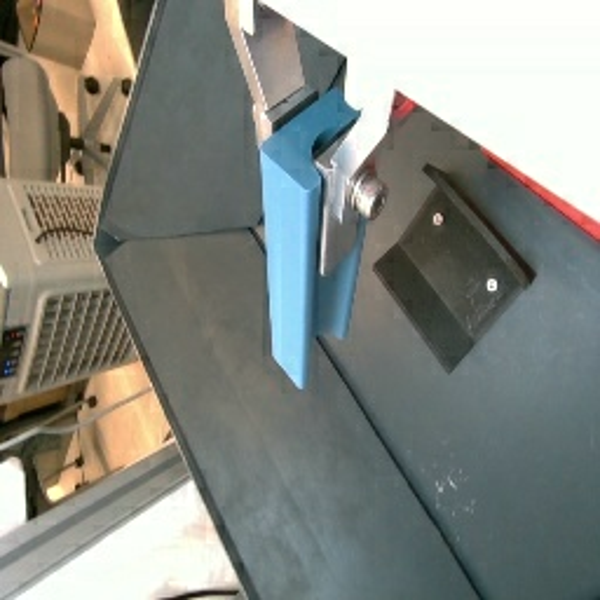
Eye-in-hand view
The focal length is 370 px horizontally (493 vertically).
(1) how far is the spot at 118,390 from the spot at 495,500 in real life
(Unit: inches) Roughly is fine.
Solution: Close to 95in.
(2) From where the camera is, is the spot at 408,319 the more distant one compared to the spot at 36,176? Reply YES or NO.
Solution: NO
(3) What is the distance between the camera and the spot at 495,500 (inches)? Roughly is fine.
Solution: The depth is 15in.
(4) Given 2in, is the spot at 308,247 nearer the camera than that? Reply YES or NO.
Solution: NO
